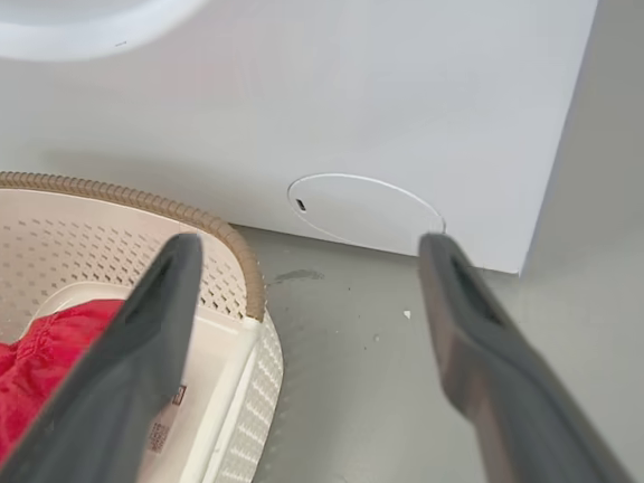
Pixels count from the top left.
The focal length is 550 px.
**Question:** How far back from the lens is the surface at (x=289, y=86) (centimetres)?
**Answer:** About 28.9 cm

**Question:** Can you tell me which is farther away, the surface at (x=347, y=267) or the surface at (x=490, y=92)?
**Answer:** The surface at (x=347, y=267)

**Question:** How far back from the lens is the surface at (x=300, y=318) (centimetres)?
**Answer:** About 47.3 cm

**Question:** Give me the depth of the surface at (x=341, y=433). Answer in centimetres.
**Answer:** About 42.3 cm

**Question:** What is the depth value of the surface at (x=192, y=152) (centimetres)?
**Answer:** About 38.4 cm

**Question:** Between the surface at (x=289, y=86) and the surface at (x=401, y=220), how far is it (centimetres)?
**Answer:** About 14.6 cm

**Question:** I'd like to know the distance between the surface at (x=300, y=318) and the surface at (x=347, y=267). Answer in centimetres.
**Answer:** About 6.0 cm

